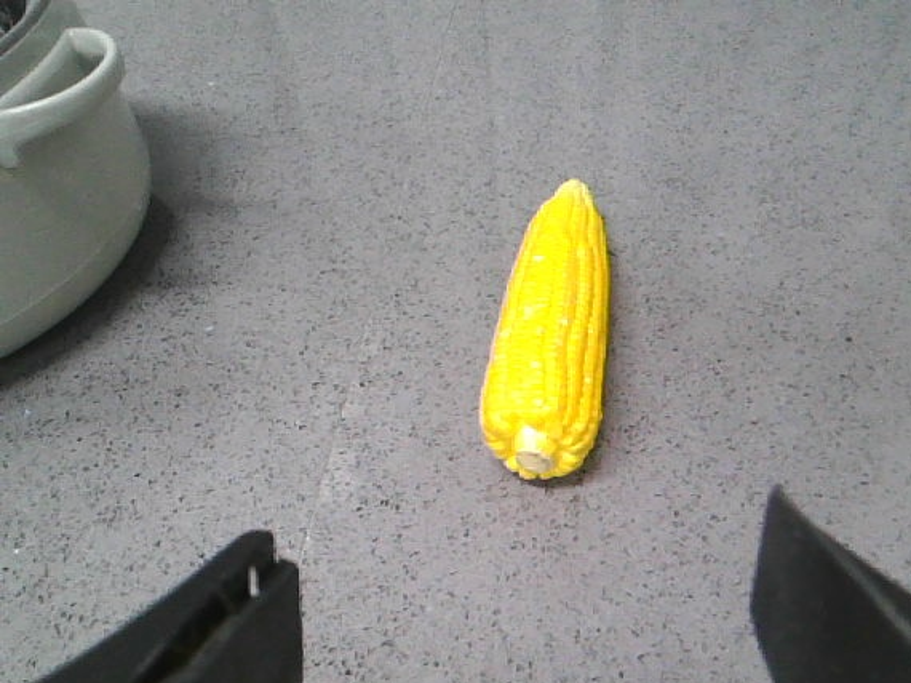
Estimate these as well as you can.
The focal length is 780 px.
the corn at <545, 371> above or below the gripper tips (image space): above
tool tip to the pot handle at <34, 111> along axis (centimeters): 22
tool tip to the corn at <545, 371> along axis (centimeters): 20
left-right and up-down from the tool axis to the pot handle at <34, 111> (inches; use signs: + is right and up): -7, 2
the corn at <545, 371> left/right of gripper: right
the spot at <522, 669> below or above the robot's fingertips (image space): below
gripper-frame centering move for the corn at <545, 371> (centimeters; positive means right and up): 1, -4
